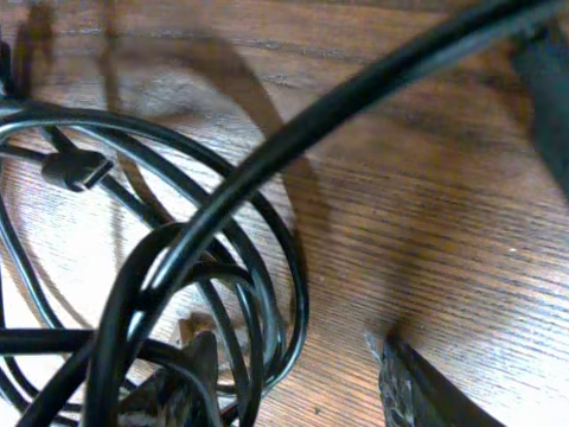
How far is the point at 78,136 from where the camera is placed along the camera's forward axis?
11.1 cm

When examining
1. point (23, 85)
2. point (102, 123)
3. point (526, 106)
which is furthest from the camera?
point (23, 85)

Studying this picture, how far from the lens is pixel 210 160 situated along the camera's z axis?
9.1 centimetres

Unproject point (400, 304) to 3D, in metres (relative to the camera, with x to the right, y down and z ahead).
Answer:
(0.027, 0.021, 0.088)

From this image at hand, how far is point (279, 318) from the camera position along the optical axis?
0.327 feet

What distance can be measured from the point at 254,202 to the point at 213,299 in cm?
3.0

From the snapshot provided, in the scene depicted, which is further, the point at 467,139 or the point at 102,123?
the point at 102,123

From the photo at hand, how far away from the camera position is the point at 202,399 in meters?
0.080

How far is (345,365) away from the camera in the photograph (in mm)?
103

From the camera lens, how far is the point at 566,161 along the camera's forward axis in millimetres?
62

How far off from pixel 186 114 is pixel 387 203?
5.2cm

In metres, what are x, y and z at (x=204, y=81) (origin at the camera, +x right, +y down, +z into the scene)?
(-0.018, -0.030, 0.088)

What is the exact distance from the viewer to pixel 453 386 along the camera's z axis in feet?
0.216

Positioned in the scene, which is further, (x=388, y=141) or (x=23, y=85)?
(x=23, y=85)

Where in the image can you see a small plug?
[77,174]

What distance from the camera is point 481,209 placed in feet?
0.239

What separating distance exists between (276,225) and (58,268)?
0.096 metres

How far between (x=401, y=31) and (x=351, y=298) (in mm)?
60
